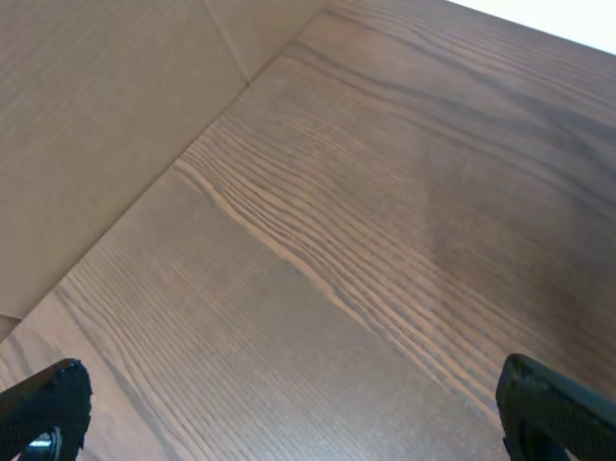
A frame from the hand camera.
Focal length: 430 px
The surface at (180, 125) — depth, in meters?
0.47 m.
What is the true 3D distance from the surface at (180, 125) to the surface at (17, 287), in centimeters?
24 cm.
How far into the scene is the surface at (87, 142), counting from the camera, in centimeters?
40 cm.
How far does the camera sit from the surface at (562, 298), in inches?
14 in.
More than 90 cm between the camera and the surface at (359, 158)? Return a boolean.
False
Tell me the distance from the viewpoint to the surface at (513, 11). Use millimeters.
468 mm.
